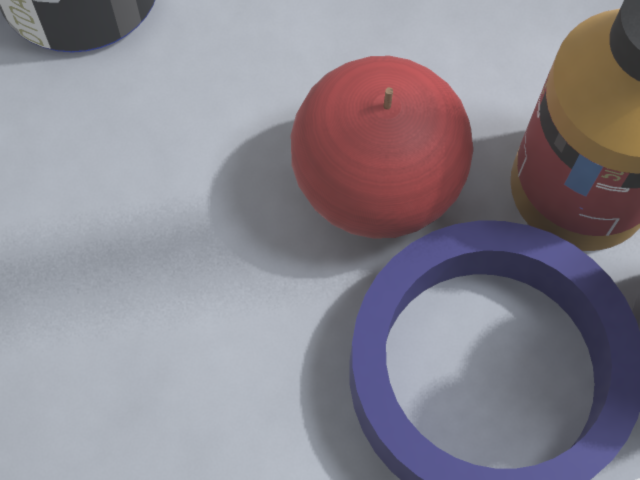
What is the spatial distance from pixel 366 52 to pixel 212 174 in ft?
0.266

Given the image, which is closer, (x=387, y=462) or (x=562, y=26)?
(x=387, y=462)

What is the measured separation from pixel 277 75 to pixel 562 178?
0.418 ft

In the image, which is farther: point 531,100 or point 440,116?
point 531,100

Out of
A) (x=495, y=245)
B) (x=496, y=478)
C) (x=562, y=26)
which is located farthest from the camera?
(x=562, y=26)

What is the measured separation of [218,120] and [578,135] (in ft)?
0.486

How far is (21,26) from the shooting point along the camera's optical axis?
1.398 ft

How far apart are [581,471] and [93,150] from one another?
215 mm

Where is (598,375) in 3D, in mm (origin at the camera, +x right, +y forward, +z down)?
(98, 384, 48)

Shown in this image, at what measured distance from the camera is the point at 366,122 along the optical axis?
0.362 meters

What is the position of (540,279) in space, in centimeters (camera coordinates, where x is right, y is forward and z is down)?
(7.9, 39.4, 1.4)

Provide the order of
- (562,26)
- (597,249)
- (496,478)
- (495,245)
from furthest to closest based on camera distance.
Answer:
1. (562,26)
2. (597,249)
3. (495,245)
4. (496,478)

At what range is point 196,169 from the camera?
1.377 ft

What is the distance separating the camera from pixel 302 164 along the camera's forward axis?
376mm

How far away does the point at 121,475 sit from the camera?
37.5 cm

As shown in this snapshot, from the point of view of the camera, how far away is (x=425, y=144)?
362 mm

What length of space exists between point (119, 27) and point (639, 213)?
0.687 ft

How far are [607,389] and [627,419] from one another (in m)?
0.012

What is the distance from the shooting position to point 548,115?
0.356m

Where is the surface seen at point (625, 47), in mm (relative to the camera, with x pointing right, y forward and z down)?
(88, 316, -56)

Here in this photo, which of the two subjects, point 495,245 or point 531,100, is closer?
point 495,245

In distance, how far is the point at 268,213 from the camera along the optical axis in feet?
1.355

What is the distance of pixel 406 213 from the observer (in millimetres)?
370
